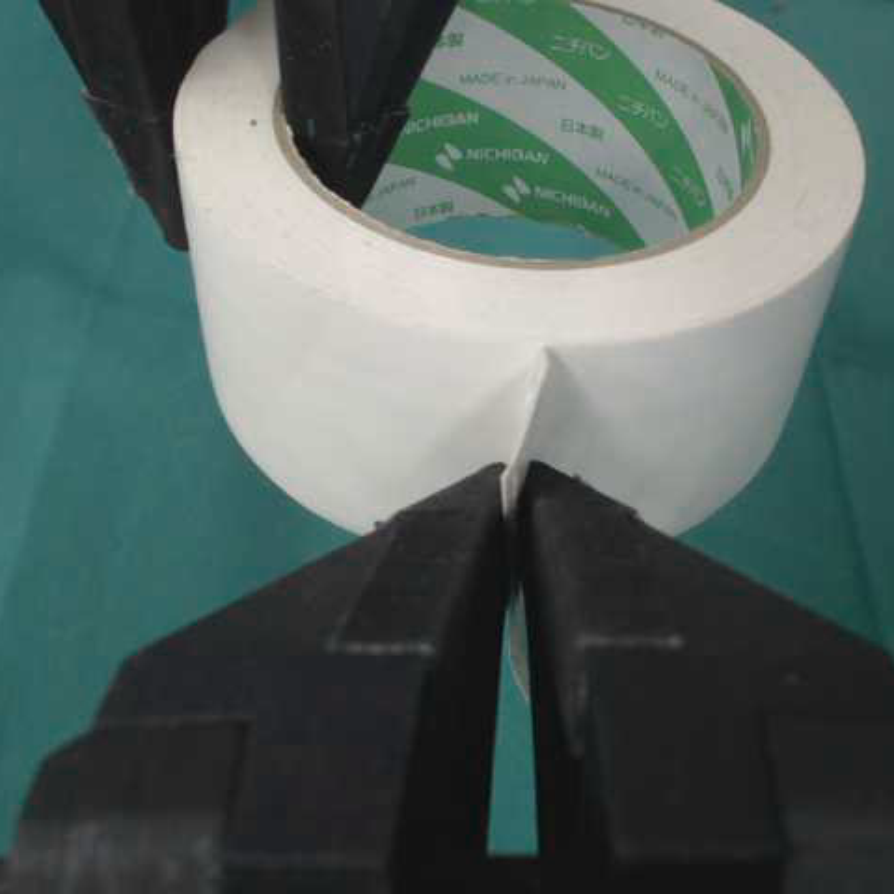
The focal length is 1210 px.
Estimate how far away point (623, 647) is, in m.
0.091
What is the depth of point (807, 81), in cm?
16.7
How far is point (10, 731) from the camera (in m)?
0.299
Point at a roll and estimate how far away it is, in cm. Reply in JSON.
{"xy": [386, 362], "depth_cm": 13.4}
